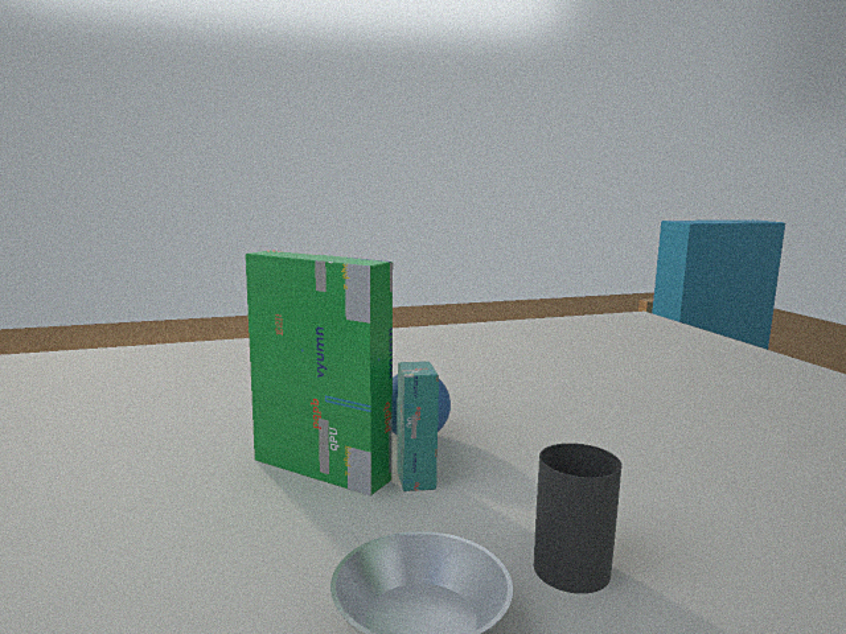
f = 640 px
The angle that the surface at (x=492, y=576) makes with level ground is 58 deg.
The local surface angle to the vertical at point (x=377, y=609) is 89 deg.
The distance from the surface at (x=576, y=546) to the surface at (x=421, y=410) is 6.3 inches.
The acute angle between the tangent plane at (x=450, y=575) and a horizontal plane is 53 deg.
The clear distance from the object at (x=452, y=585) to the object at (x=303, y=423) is 4.0 inches.
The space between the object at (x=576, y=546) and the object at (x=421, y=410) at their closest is 4.3 inches.
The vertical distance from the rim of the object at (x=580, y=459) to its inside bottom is 2.9 inches.
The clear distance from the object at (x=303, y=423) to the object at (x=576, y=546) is 5.5 inches.
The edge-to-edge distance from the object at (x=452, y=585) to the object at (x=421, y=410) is 4.1 inches.
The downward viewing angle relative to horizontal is 13 deg.
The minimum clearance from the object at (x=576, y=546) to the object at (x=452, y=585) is 1.4 inches.
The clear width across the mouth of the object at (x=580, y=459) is 1.9 inches.
